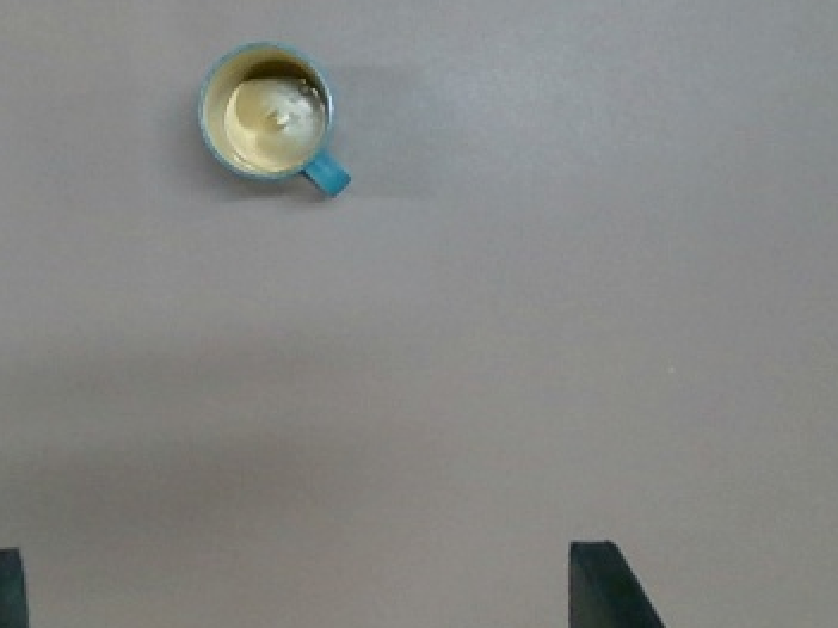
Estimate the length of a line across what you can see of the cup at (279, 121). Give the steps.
Actual size ≈ 9.1 cm
Edges: (204, 137), (332, 110)
Apparent size = √((332 - 204)² + (137 - 110)²) = 131 px
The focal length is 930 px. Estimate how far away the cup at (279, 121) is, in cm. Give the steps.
Depth = focal length · actual size / apparent size = 930 · 9.1 / 131 = 64.6 cm
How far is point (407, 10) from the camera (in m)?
0.65
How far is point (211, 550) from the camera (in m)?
0.67
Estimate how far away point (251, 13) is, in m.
0.65
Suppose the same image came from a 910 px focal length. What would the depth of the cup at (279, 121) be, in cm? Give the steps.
Depth = focal length · actual size / apparent size = 910 · 9.1 / 131 = 63.2 cm
